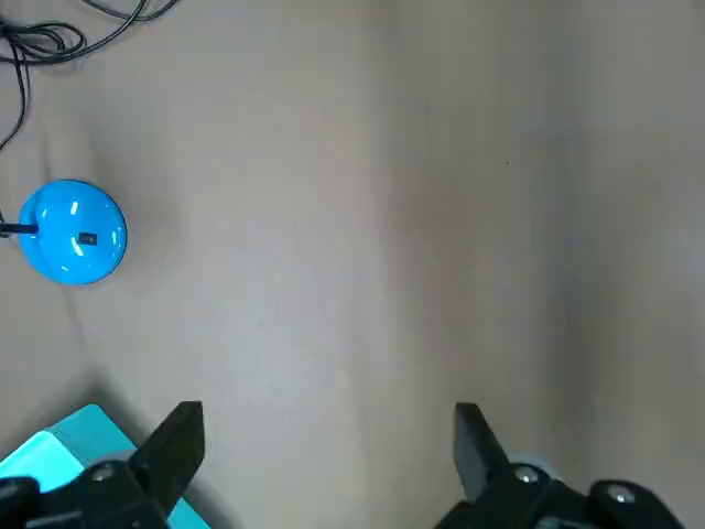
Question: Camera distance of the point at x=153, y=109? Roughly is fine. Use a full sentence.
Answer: In this image, the depth of the point at x=153, y=109 is roughly 56 centimeters.

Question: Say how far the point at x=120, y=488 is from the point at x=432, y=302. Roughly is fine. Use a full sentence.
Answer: The point at x=120, y=488 and the point at x=432, y=302 are 53 centimeters apart.

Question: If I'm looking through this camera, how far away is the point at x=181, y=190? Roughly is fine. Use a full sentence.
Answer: In this image, the depth of the point at x=181, y=190 is roughly 58 centimeters.

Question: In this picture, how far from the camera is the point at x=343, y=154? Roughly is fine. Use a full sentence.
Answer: Relative to the camera, the point at x=343, y=154 sits at a depth of 57 centimeters.

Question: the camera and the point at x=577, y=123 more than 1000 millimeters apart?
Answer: Nope.

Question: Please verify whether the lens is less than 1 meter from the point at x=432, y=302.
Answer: Yep.

